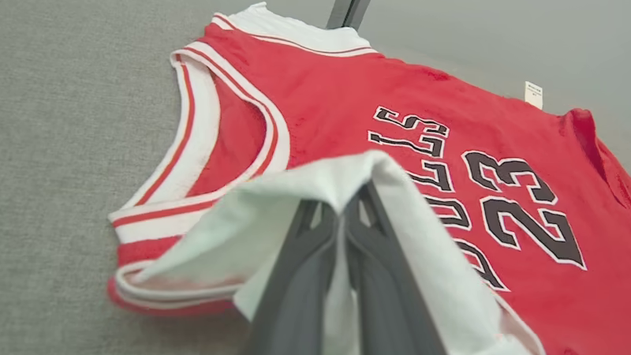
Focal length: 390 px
I need to know: is the spot at pixel <92, 196> over 3.1 inches from the camera? Answer yes or no.
Yes
Which object, the spot at pixel <54, 267> or the spot at pixel <172, 26>, has more distance to the camera?
spot at pixel <172, 26>
Need the closer of the spot at pixel <259, 158> and the spot at pixel <323, 121> to the camera.
spot at pixel <259, 158>
Depth reading at the spot at pixel <168, 5> in inches? Roughly is fine.
14
distance from camera to the spot at pixel <543, 246> in inches? Roughly is fine.
10
What is the true 3D distance from the spot at pixel <172, 26> to the spot at pixel <323, 121> in inches? Roughly is fine.
6
